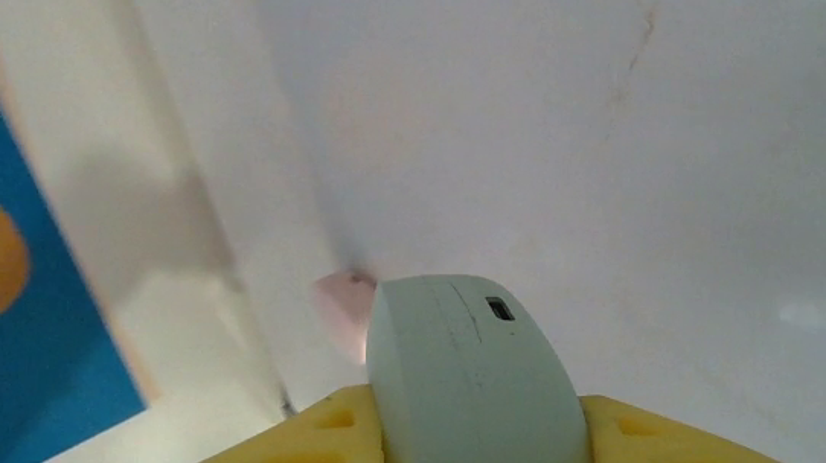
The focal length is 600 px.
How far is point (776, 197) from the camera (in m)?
0.12
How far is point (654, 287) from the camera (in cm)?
15.6
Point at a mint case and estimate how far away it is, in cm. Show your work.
Pixel: (474, 442)
Edges: (384, 440), (584, 416)
Size in the image = √((584 − 384)² + (440 − 416)²) = 201 px
True size ≈ 2.6 cm
Distance from the camera = focal length × true size / size in the image = 600 × 2.6 / 201 = 7.8 cm
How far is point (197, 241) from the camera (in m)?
0.65
